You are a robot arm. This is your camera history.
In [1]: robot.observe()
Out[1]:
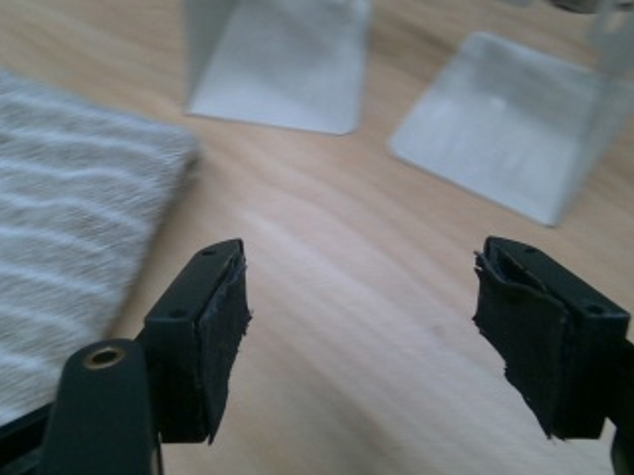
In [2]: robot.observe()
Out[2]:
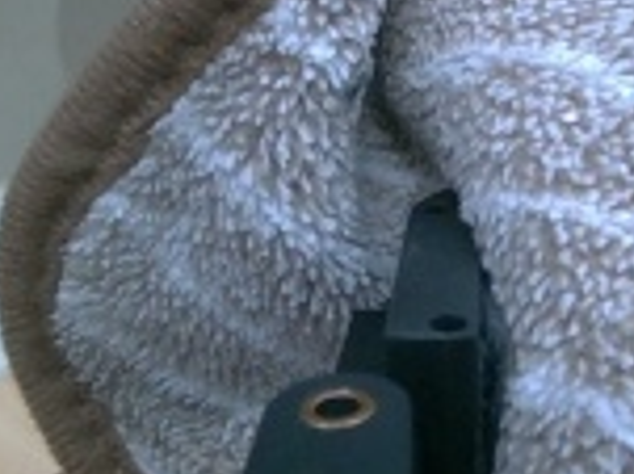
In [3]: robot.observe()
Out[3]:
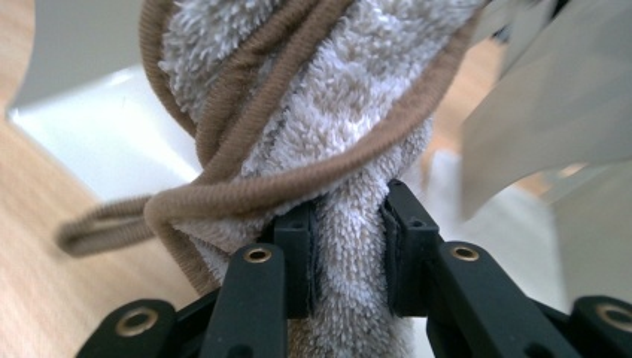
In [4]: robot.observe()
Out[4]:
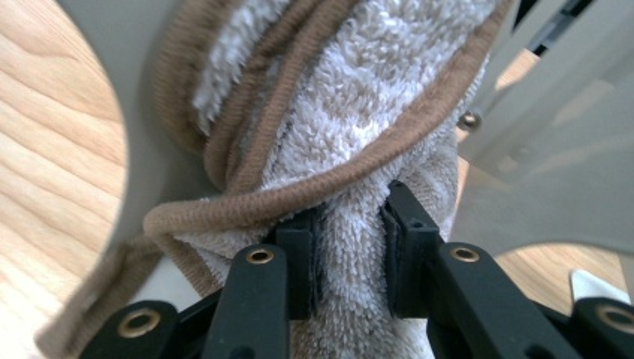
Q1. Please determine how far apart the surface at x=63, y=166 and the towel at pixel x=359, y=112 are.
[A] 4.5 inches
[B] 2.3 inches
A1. [A]

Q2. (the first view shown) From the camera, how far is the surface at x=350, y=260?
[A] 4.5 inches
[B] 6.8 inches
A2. [B]

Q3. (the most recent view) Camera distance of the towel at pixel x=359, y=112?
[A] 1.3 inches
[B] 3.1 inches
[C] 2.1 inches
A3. [B]

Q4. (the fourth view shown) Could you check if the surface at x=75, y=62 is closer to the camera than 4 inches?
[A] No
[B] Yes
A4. [A]

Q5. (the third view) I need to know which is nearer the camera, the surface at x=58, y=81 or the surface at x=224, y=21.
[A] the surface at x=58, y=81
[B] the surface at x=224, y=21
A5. [B]

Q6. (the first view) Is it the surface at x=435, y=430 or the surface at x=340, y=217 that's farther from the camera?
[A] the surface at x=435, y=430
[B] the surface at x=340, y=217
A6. [B]

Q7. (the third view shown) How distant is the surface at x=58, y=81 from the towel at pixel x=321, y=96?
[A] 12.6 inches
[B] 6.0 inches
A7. [B]

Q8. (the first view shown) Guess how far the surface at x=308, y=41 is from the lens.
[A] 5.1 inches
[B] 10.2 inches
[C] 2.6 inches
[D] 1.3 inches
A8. [B]

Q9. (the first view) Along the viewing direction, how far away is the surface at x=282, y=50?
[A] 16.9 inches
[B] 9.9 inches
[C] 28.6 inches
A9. [B]

